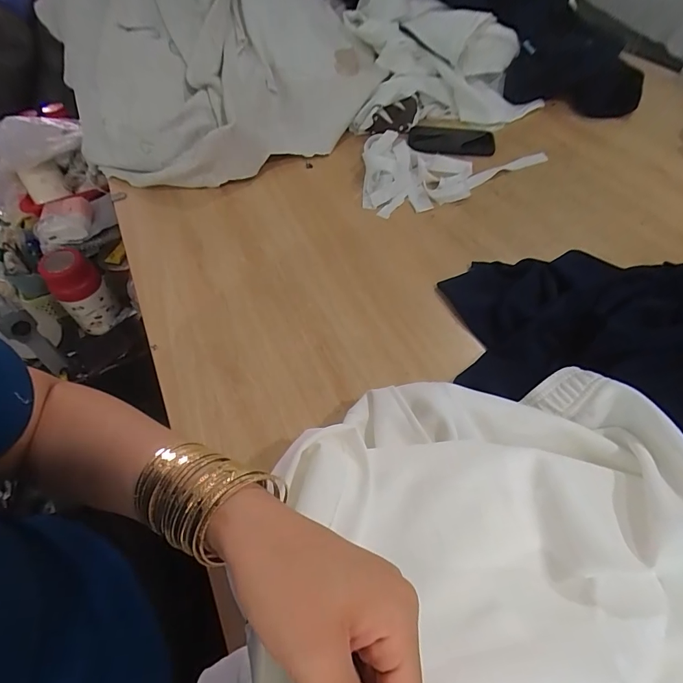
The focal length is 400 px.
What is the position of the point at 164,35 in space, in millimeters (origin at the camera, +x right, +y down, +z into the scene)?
(-346, -600, 778)

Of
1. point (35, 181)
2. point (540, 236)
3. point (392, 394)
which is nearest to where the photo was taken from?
point (392, 394)

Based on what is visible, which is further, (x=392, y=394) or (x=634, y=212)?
(x=634, y=212)

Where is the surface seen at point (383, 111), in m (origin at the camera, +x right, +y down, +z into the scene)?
(0.077, -0.419, 0.724)

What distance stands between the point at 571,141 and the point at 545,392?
577mm

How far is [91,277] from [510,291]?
85.1cm

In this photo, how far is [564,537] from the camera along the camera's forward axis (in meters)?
0.287

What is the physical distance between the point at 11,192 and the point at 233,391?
1068 mm

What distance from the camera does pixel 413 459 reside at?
1.026ft

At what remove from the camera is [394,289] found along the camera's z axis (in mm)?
519

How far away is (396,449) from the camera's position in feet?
1.049

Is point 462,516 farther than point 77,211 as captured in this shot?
No

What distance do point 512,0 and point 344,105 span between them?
17.30 inches

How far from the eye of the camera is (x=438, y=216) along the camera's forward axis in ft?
1.972

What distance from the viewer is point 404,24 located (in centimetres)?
70.3

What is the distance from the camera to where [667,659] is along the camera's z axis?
274mm

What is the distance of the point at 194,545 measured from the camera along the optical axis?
0.638 ft

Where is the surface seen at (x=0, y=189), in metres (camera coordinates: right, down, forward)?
(-0.905, -0.403, 1.053)

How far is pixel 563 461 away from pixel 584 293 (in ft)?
0.739

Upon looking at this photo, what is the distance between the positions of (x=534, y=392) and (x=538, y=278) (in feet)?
0.530

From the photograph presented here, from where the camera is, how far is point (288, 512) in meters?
0.196

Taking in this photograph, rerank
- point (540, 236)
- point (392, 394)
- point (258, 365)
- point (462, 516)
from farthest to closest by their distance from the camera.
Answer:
1. point (540, 236)
2. point (258, 365)
3. point (392, 394)
4. point (462, 516)

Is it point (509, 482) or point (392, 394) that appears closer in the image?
point (509, 482)
